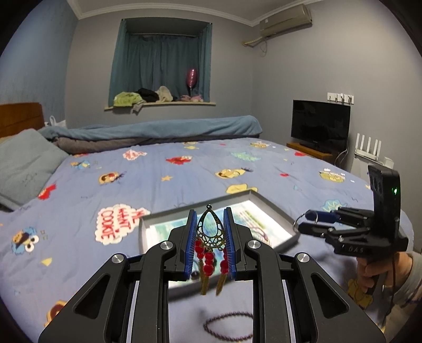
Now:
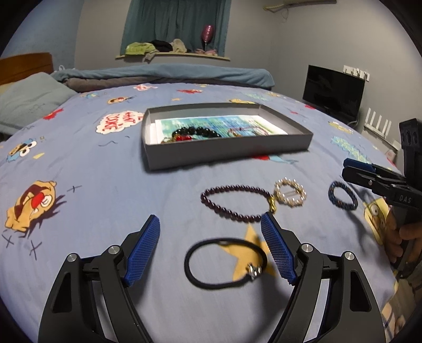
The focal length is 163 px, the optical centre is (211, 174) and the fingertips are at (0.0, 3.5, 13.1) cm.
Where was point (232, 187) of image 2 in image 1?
[226, 315]
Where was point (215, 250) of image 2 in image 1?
out of view
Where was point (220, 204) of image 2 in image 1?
[217, 331]
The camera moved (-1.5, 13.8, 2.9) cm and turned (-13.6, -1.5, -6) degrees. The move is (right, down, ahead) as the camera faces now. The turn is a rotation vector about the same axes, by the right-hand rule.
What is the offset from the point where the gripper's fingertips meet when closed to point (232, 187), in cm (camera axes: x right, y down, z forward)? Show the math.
Same point in image 1: (226, 315)
Lens distortion: too large to triangulate
Depth ≈ 17.2 cm
Right of the camera = (x − centre x) × depth ÷ focal length = (232 − 211) × 17.2 ÷ 163 = 2.2 cm
Down from the camera = (y − centre y) × depth ÷ focal length = (187 − 174) × 17.2 ÷ 163 = 1.4 cm
From the fingertips = (right, down, depth) − fingertips = (2.2, 1.4, 17.2) − (0.0, 3.5, 13.1) = (2.2, -2.1, 4.1) cm
Is that point where the fingertips would close? no
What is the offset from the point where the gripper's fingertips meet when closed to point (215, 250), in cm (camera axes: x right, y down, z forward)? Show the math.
Same point in image 1: out of view, so can't triangulate
Depth ≈ 11.4 cm
Right of the camera ≈ 0.3 cm
Down from the camera ≈ 5.8 cm
From the fingertips = (right, down, depth) − fingertips = (0.3, 5.8, 11.4) − (0.0, 3.5, 13.1) = (0.3, 2.3, -1.7) cm
Is that point where the fingertips would close? maybe
